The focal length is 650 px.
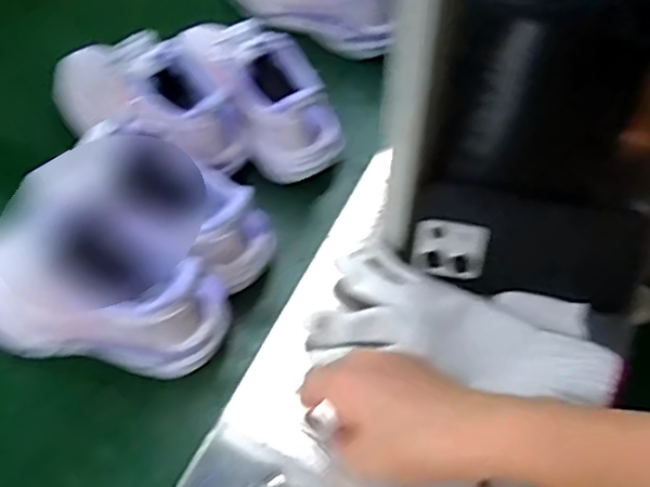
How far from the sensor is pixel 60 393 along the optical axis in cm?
49.7

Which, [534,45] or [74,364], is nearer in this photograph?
[534,45]

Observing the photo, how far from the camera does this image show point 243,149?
0.59 meters

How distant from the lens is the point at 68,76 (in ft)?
2.00

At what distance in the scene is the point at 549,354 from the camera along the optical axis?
0.43 m

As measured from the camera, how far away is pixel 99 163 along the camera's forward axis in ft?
1.49

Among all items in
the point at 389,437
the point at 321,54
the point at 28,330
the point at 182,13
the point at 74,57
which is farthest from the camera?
the point at 182,13

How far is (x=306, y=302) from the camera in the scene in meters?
0.52

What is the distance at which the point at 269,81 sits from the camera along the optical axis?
58.0 centimetres

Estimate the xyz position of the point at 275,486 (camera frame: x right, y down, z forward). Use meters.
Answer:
(-0.031, 0.156, 0.420)

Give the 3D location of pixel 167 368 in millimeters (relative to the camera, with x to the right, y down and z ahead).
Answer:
(-114, 90, 476)

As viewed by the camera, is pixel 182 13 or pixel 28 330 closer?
pixel 28 330

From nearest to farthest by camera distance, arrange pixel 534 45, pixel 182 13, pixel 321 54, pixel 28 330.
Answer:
pixel 534 45, pixel 28 330, pixel 321 54, pixel 182 13

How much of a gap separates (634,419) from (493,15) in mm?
252

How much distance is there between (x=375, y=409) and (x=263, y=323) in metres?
0.21

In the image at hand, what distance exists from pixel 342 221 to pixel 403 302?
10.3 centimetres

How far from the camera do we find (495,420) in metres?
0.35

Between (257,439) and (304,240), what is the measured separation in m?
0.21

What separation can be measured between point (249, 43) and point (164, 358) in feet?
0.86

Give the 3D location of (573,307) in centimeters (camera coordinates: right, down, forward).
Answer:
(18.1, 4.7, 47.0)

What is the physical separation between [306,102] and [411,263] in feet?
0.53

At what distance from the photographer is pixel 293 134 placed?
547mm
